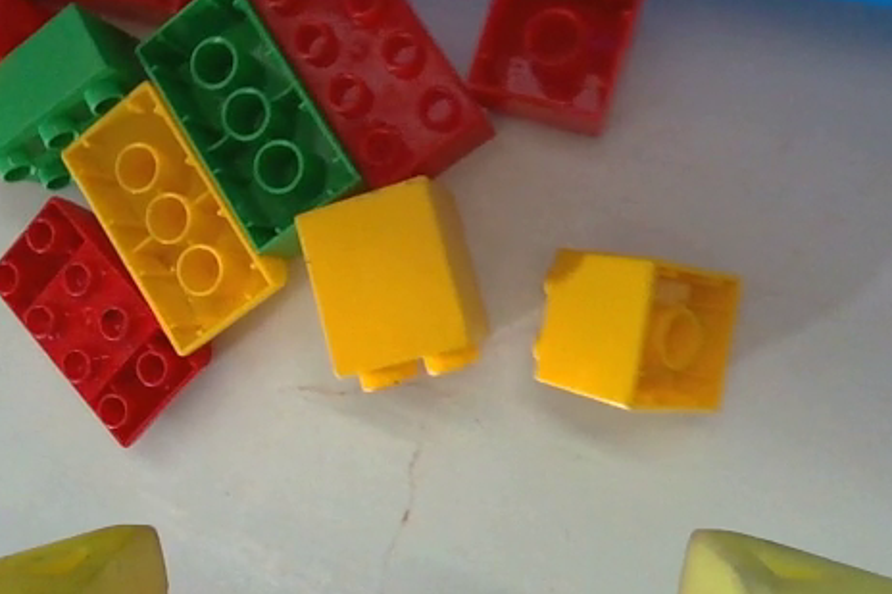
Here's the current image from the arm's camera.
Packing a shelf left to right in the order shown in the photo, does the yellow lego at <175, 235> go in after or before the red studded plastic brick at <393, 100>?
Before
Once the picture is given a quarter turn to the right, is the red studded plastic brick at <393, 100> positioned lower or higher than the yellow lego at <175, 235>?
Lower
